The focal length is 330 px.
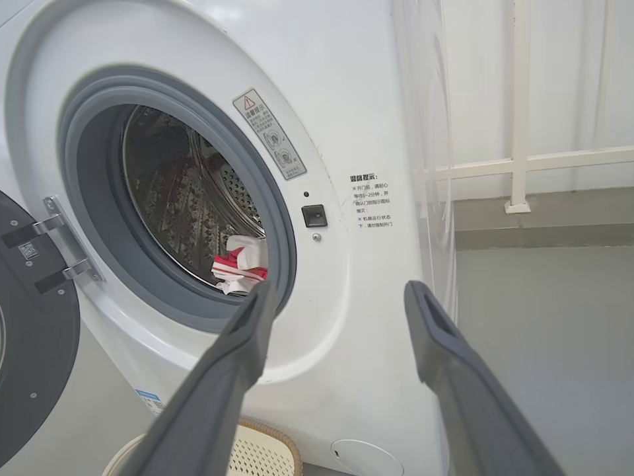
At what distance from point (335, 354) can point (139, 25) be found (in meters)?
0.346

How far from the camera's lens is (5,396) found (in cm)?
39.0

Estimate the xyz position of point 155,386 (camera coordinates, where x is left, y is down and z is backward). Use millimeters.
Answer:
(274, 253, -554)

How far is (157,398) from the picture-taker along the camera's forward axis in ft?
1.901

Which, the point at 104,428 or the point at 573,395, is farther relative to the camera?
the point at 104,428

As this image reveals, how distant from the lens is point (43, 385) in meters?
0.425

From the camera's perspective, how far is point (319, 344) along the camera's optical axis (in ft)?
1.160

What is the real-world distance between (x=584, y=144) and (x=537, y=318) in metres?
0.504

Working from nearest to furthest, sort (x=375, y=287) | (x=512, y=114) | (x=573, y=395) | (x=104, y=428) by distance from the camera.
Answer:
(x=375, y=287), (x=573, y=395), (x=104, y=428), (x=512, y=114)

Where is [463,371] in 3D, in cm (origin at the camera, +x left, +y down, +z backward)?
(-3.2, 2.9, -6.8)

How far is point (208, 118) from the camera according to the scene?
0.920 ft

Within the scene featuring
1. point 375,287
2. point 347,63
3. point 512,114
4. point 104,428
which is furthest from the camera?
point 512,114

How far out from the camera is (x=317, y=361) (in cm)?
35.3

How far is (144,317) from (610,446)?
68.9 centimetres

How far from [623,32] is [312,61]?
2.984 ft

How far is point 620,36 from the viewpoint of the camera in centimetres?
67.2

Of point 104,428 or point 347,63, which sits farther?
point 104,428

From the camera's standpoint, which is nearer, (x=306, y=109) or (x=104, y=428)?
(x=306, y=109)

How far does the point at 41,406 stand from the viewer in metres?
0.424

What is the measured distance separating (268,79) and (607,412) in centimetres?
64.7

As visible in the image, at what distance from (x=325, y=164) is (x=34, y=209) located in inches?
16.94

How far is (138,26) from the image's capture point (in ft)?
0.864

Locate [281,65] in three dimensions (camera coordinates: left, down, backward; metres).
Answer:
(0.024, -0.118, -0.220)
